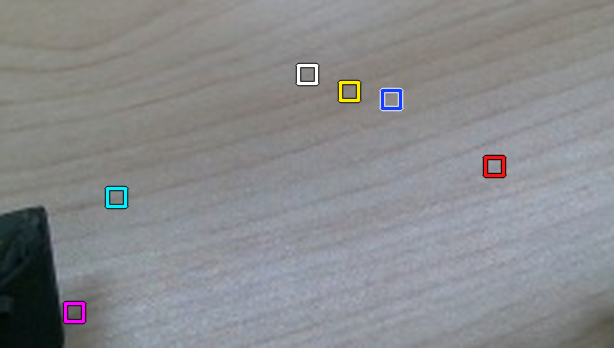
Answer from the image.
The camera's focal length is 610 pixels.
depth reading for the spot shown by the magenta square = 9.6 cm.
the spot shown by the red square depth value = 11.0 cm.
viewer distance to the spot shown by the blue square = 11.7 cm.
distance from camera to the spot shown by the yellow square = 11.8 cm.
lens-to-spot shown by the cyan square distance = 10.6 cm.
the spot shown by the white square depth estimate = 11.9 cm.
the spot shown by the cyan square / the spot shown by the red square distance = 6.7 cm.
